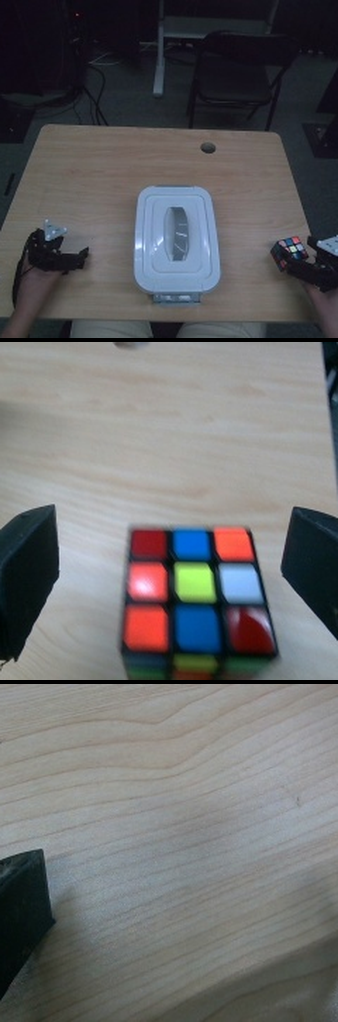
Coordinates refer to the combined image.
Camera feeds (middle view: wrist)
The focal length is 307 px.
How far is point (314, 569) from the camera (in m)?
0.085
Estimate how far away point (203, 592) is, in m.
0.118
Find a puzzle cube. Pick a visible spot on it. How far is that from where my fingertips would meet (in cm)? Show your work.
Where the fingertips would meet: at (164, 528), depth ≈ 11.2 cm
Puzzle cube: at (192, 595), depth ≈ 11.7 cm
Ahead = object depth - fingertip depth = 11.7 - 11.2 = 0.5 cm
Right of the fingertips ≈ 1.1 cm
Down from the fingertips ≈ 2.6 cm
Straight-line distance = sqrt(ahead^2 + right^2 + down^2) = sqrt(0.5^2 + 1.1^2 + 2.6^2) = 2.9 cm
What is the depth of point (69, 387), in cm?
35.0
